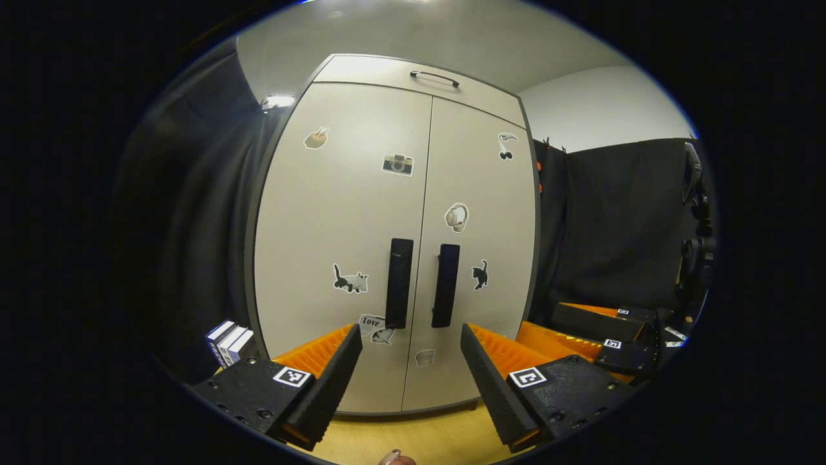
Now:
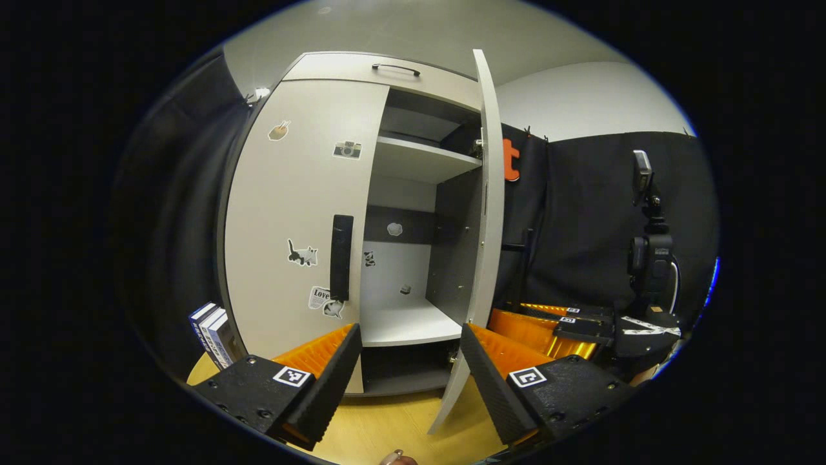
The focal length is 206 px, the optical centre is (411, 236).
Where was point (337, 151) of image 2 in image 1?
[386, 165]
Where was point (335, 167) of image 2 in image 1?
[385, 183]
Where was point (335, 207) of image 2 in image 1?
[387, 227]
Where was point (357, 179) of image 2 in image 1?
[411, 198]
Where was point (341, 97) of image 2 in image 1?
[384, 105]
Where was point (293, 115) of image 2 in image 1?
[331, 122]
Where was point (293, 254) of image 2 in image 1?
[339, 281]
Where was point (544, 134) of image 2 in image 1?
[562, 145]
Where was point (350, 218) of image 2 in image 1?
[409, 242]
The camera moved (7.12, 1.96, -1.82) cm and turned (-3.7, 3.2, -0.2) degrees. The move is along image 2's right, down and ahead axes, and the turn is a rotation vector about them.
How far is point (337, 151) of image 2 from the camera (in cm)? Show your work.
Match in image 1: (386, 165)
Lens distortion: too large to triangulate
Depth ≈ 30.4 cm
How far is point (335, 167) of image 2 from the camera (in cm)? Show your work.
Match in image 1: (385, 183)
Lens distortion: too large to triangulate
Depth ≈ 30.5 cm
